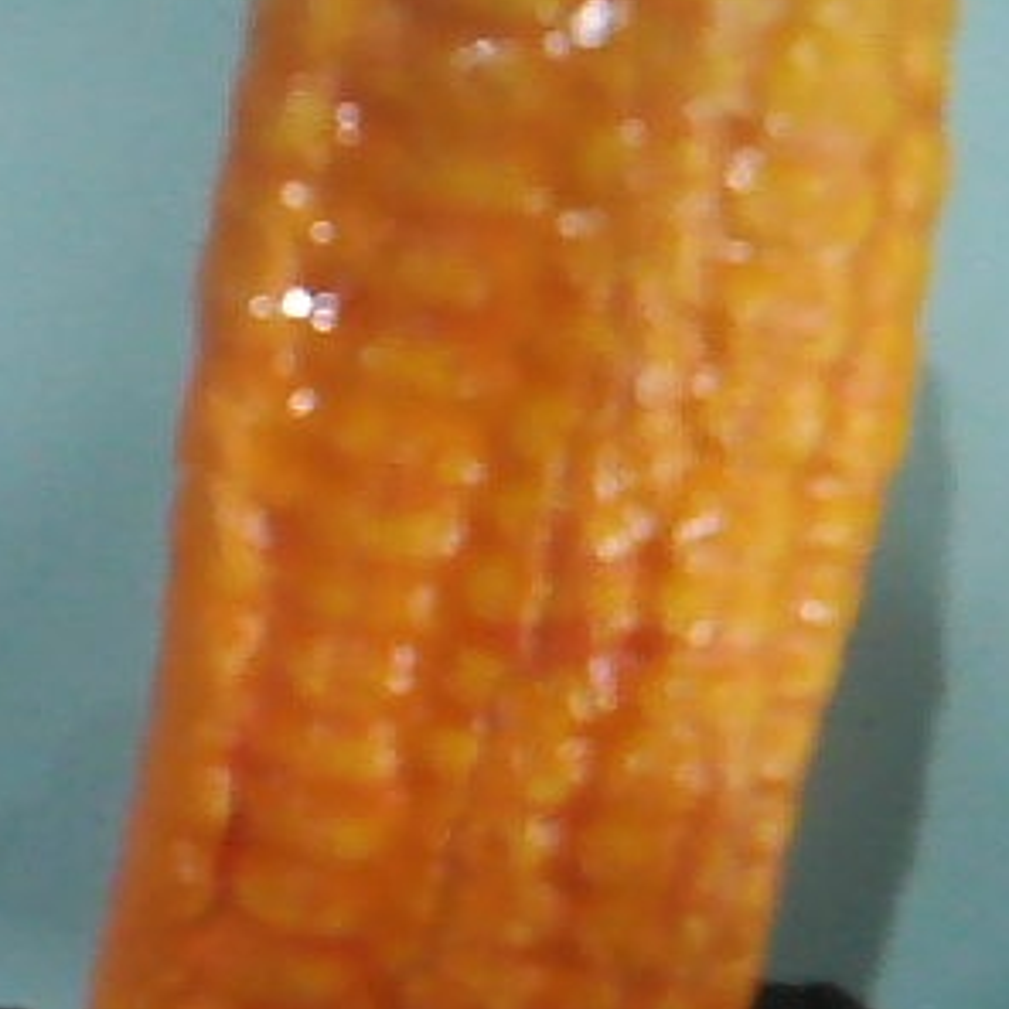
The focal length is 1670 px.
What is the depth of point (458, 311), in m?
0.083
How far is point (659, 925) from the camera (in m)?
0.088
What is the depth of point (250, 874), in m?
0.088
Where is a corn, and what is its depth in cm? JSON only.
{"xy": [553, 400], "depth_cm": 8.3}
